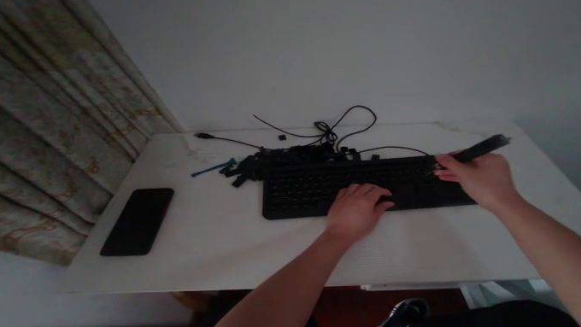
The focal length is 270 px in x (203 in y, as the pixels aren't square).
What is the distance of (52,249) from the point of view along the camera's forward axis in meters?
0.461

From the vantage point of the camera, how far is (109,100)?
0.517m

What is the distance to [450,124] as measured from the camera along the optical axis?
572 mm

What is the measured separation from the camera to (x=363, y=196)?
0.419 metres

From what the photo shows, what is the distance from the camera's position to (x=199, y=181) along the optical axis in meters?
0.557

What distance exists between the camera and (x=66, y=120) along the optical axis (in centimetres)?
43.2

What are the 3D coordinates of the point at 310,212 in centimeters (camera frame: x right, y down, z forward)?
(3.9, 11.6, 47.2)

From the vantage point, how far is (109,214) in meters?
0.520

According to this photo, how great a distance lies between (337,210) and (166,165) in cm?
38.9

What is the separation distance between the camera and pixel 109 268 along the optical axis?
17.52 inches

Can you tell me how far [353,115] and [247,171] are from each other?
290mm

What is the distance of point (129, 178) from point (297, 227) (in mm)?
373

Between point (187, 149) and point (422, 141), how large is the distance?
514 mm

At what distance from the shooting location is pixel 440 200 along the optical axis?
17.41 inches

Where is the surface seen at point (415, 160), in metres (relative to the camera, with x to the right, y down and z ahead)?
(0.256, -0.007, 0.521)

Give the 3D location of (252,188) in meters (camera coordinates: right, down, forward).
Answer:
(-0.071, 0.065, 0.531)
